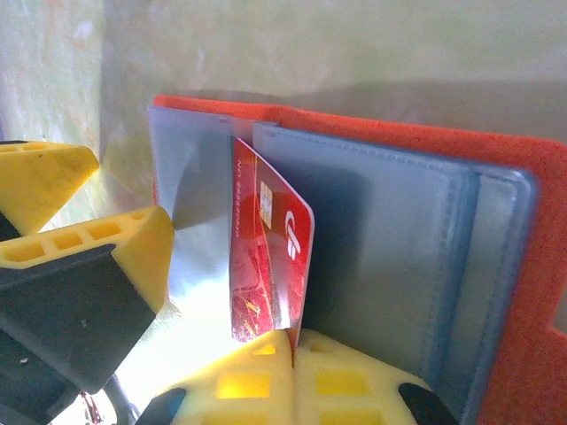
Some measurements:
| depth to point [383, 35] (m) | 0.075 |
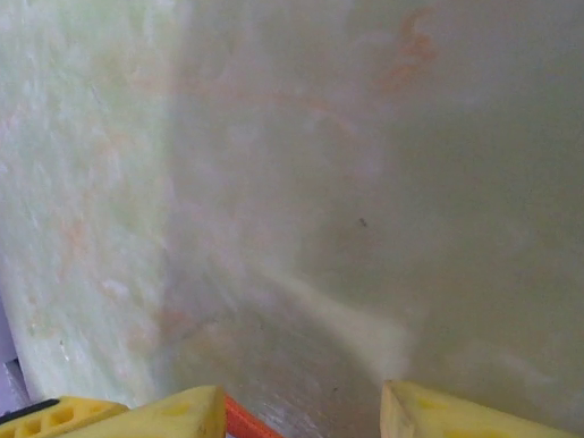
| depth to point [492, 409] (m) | 0.082 |
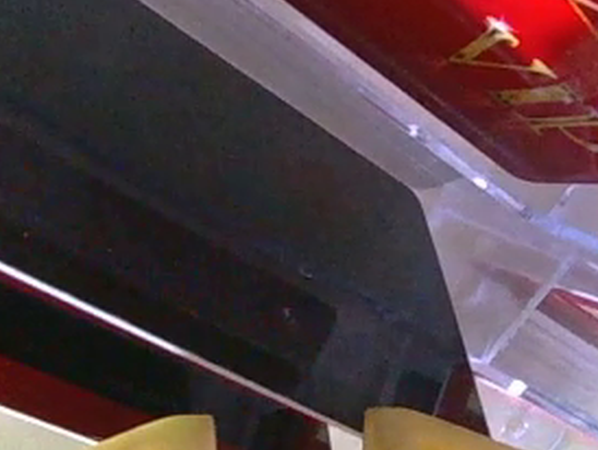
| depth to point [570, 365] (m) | 0.208 |
